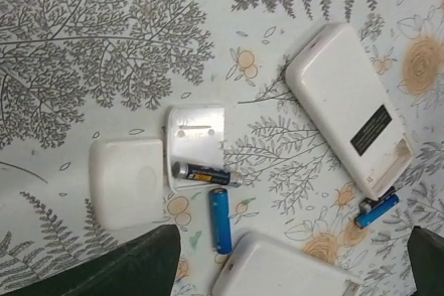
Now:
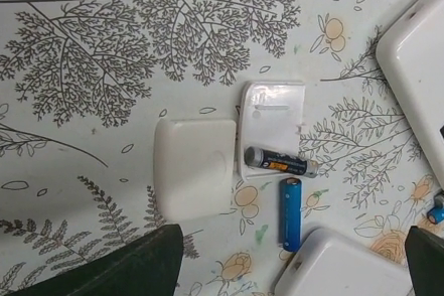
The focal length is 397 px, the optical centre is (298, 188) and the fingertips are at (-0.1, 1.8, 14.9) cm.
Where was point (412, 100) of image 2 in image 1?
[321, 116]
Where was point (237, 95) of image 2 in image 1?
[162, 117]
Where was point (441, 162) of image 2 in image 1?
[356, 170]
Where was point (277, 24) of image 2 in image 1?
[194, 57]
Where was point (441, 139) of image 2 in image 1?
[353, 149]
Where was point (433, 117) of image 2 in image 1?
[342, 130]
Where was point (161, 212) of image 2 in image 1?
[99, 222]
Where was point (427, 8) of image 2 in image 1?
[325, 39]
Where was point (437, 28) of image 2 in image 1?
[335, 56]
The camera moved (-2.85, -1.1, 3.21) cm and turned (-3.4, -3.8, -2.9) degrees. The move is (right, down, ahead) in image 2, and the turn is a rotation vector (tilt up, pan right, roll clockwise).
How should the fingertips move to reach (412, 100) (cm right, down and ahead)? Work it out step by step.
Same point in image 1: (321, 116)
Lens distortion: small
Corrected for the turn = (321, 116) rotated by (3.4, 3.8, 2.9) degrees = (352, 93)
Shift in x = 352 - 412 = -60 px
Pixels from centre = 352 - 298 = 54 px
Depth = (focal length · move right - pixels from centre · move ahead) / shift = (397 · (-2.85) - 54 · 3.21) / (-60) = (-1131.45 - 173.34) / (-60) = -1304.79 / (-60) = 21.7 cm
Right of the camera = (x - centre x) · depth / focal length = (412 - 298) · 21.7 / 397 = 6.2 cm
Down from the camera = (y - centre y) · depth / focal length = (100 - 188) · 21.7 / 397 = -4.8 cm
Offset = (right, down, depth) - fingertips = (6.2, -4.8, 21.7) - (-0.1, 1.8, 14.9) = (6.3, -6.6, 6.8) cm
Would closing now pinch that exact spot? no
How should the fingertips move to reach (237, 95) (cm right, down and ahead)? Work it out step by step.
Same point in image 1: (162, 117)
Lens distortion: small
Corrected for the turn = (162, 117) rotated by (3.4, 3.8, 2.9) degrees = (194, 88)
Shift in x = 194 - 237 = -43 px
Pixels from centre = 194 - 298 = -104 px
Depth = (focal length · move right - pixels from centre · move ahead) / shift = (397 · (-2.85) - (-104) · 3.21) / (-43) = (-1131.45 - (-333.84)) / (-43) = -797.61 / (-43) = 18.5 cm
Right of the camera = (x - centre x) · depth / focal length = (237 - 298) · 18.5 / 397 = -2.8 cm
Down from the camera = (y - centre y) · depth / focal length = (95 - 188) · 18.5 / 397 = -4.3 cm
Offset = (right, down, depth) - fingertips = (-2.8, -4.3, 18.5) - (-0.1, 1.8, 14.9) = (-2.7, -6.1, 3.6) cm
Would closing now pinch that exact spot? no
